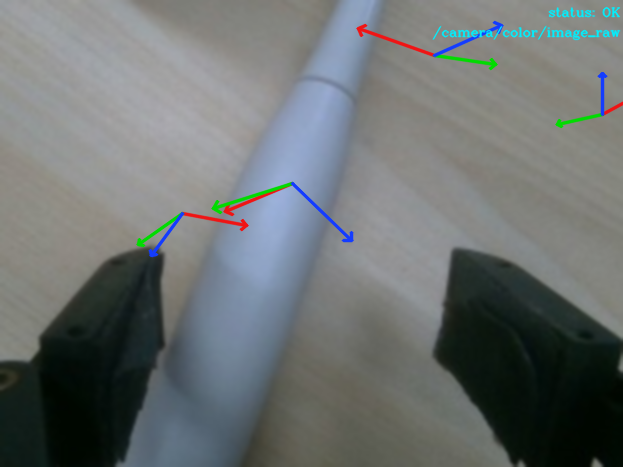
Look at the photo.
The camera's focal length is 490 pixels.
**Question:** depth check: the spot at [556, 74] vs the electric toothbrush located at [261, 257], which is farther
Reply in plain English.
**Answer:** I think the spot at [556, 74].

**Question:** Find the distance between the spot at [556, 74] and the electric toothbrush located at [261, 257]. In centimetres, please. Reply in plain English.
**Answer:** Roughly 10.3 cm.

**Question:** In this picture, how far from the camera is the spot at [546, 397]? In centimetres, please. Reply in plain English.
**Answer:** I'd estimate 7.2 cm.

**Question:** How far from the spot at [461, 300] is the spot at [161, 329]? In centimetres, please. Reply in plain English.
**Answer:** Looks like 5.7 cm.

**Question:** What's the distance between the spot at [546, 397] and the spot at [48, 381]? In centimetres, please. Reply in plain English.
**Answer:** Around 6.8 cm.

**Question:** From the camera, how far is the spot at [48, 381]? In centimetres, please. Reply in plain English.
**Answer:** It's about 6.1 cm away.

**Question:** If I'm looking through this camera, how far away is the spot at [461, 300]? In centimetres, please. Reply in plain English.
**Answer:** It's roughly 9.2 cm from the lens.

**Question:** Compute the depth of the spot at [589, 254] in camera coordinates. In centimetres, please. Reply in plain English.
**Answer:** Looks like 14.5 cm.

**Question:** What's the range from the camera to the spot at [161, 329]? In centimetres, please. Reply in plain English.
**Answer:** I'd estimate 9.6 cm.

